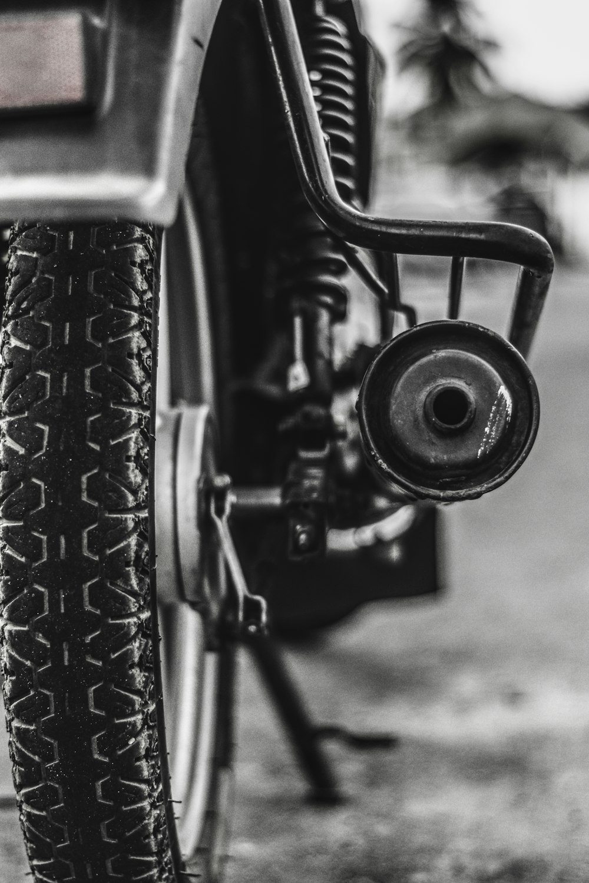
### How far from the wheel rim at column 176, row 616 is the exhaust pipe outlet at column 447, row 412?
A. 352 mm B. 127 mm C. 178 mm D. 250 mm
A. 352 mm

### How far from the side stand at column 294, row 719 is the suspension spring at column 298, row 221?
A. 159 mm B. 433 mm C. 262 mm D. 715 mm
B. 433 mm

### How far from the point at column 478, row 409 is the point at column 302, row 598?
A. 464 mm B. 1001 mm
A. 464 mm

### How far from the point at column 19, row 320 is the point at column 162, row 65?
A. 104 mm B. 168 mm
B. 168 mm

### From the camera, how far is the side stand at column 294, row 719?
A. 2486 mm B. 5341 mm C. 539 mm D. 1157 mm
D. 1157 mm

### Guess how far the wheel rim at column 176, row 616 is from the lens.
A. 1019 mm B. 581 mm C. 331 mm D. 189 mm
A. 1019 mm

### Of the suspension spring at column 298, row 221 and the point at column 19, row 320, which has the smaller depth?
A. the suspension spring at column 298, row 221 B. the point at column 19, row 320
B. the point at column 19, row 320

